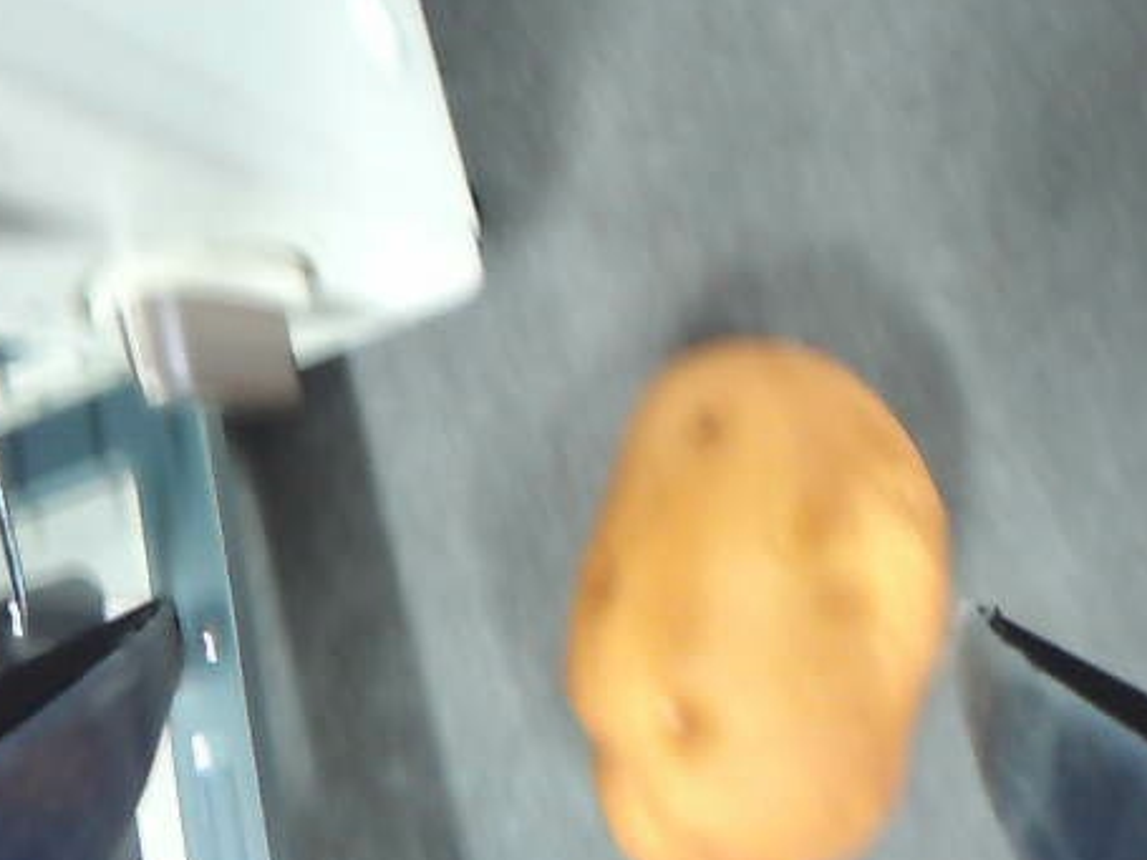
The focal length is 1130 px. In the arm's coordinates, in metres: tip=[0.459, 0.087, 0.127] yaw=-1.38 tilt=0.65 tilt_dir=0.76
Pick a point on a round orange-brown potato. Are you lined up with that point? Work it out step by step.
Round orange-brown potato: pixel (762, 604)
Spot straight below the gripper: (715, 623)
Gap right in the picture ~ 0.008 m
Gap up in the picture ~ 0.003 m
Picture right, in the arm's axes = (cos(yaw), sin(yaw)) = (cos(-1.38), sin(-1.38)) = (0.190, -0.982)
Picture up, in the arm's axes = (-sin(yaw), cos(yaw)) = (0.982, 0.190)
Move = gap right * picture right + gap up * picture up = 0.008 * (0.190, -0.982) + 0.003 * (0.982, 0.190) = (0.004, -0.007) m
Goal = tip + move = (0.459, 0.087) + (0.004, -0.007) = (0.463, 0.080) m
Distance to move = sqrt(0.004**2 + (-0.007)**2) = 0.008 m
Lined up (within 0.02 m)? 0.008 < 0.02, so yes
